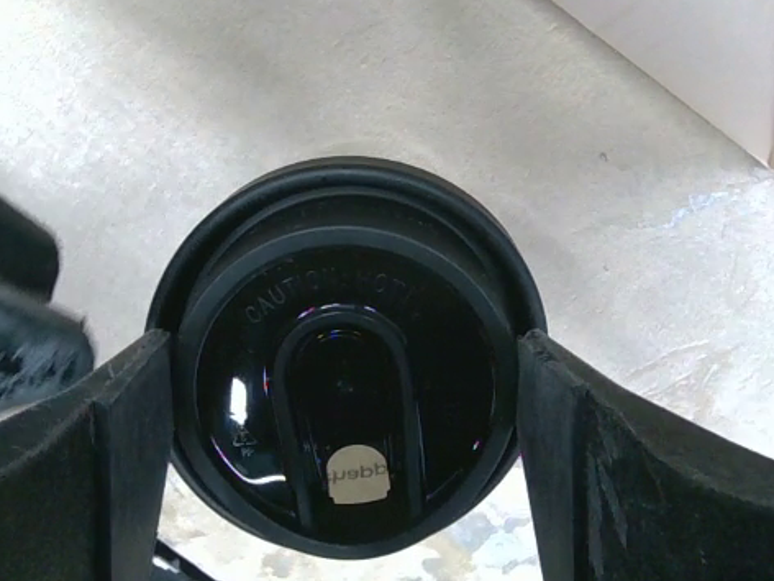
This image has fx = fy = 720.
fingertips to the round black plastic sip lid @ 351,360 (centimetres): 0.8
